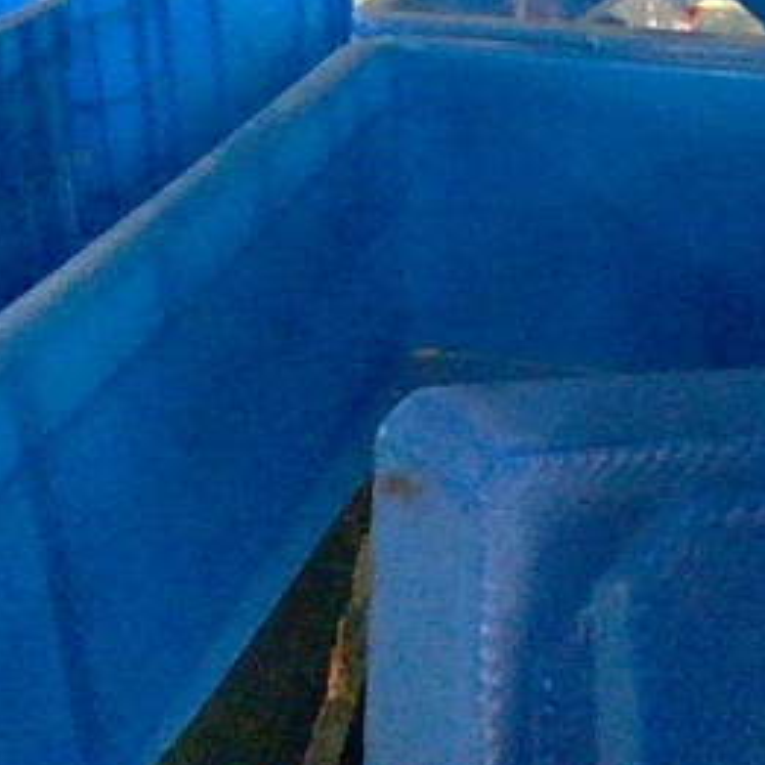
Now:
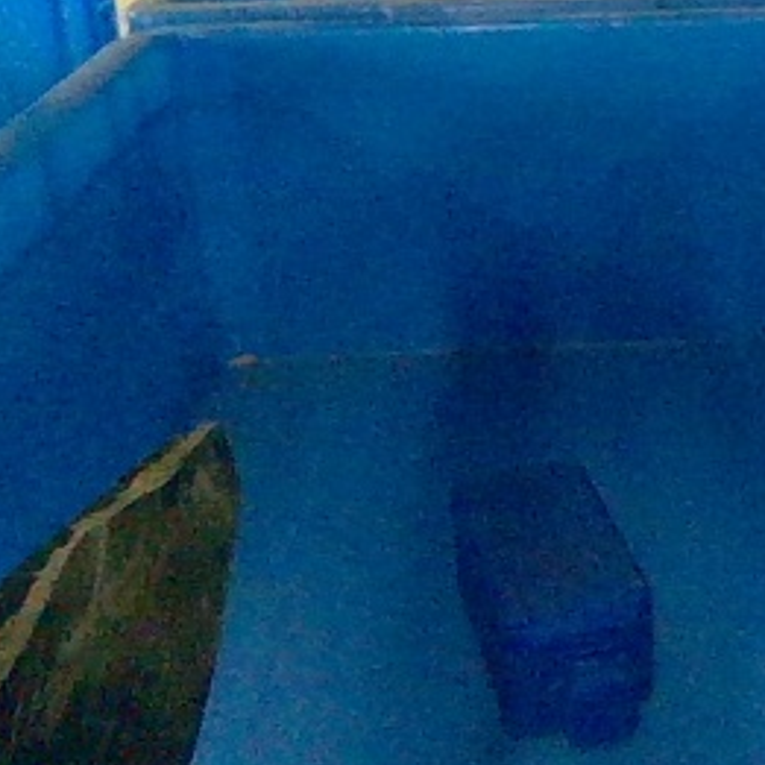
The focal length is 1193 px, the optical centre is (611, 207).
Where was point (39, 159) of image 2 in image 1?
[258, 171]
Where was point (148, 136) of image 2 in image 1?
[360, 141]
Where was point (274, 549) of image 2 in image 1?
hidden
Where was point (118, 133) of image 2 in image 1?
[333, 140]
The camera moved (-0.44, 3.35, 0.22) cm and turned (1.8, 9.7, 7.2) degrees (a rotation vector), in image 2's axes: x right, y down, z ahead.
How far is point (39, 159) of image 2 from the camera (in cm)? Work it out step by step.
Same point in image 1: (258, 171)
Lens distortion: small
With the camera's turn undone = (258, 171) rotated by (-1.8, -9.7, -7.2) degrees = (25, 268)
Shift in y = 268 - 159 = 109 px
Pixels from centre = 268 - 207 = 61 px
Depth = (focal length * move down - pixels from centre * move ahead) / shift = (1193 * 3.35 - 61 * 0.22) / 109 = (3996.55 - 13.42) / 109 = 3983.13 / 109 = 36.5 cm
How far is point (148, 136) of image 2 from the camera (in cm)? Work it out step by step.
Same point in image 1: (360, 141)
Lens distortion: small
With the camera's turn undone = (360, 141) rotated by (-1.8, -9.7, -7.2) degrees = (136, 223)
Shift in y = 223 - 136 = 87 px
Pixels from centre = 223 - 207 = 16 px
Depth = (focal length * move down - pixels from centre * move ahead) / shift = (1193 * 3.35 - 16 * 0.22) / 87 = (3996.55 - 3.52) / 87 = 3993.03 / 87 = 45.9 cm
